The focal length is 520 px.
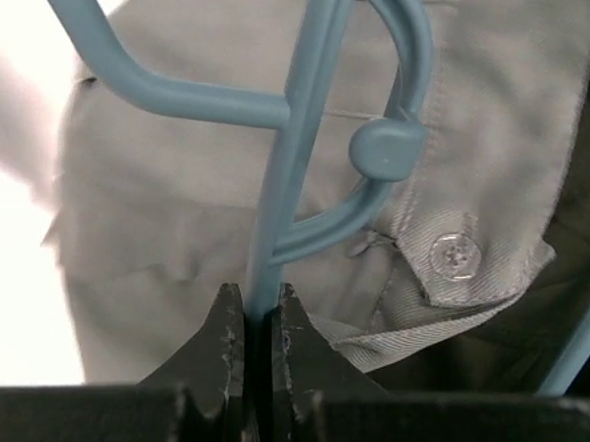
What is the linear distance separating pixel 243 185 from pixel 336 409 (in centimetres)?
16.8

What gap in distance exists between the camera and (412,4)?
86mm

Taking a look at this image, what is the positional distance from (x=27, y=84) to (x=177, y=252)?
0.166m

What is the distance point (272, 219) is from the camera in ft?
0.324

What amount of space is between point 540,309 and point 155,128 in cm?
16.1

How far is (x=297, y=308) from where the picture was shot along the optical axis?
12.0 cm

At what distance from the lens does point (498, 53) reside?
0.603 ft

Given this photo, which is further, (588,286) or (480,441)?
(588,286)

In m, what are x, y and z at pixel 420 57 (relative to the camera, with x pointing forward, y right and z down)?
(0.091, 0.021, -0.028)

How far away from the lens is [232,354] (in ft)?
0.301

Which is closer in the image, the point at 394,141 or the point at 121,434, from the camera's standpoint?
the point at 121,434

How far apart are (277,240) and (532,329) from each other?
5.30 inches

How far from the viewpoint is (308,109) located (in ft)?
0.295

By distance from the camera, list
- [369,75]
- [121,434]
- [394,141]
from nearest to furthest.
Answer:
[121,434] → [394,141] → [369,75]

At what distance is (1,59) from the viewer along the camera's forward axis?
0.965 ft

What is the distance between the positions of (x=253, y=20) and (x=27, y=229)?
0.183 meters

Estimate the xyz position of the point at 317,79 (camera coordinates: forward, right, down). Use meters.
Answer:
(0.088, 0.004, -0.024)

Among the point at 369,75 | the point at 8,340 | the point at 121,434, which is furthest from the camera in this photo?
the point at 8,340

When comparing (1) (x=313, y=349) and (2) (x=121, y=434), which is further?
(1) (x=313, y=349)

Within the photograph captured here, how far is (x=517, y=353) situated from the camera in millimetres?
198

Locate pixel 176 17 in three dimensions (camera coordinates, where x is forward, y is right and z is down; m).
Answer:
(0.202, -0.047, -0.080)

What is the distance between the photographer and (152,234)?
0.207 m

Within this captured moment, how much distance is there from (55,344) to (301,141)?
246mm
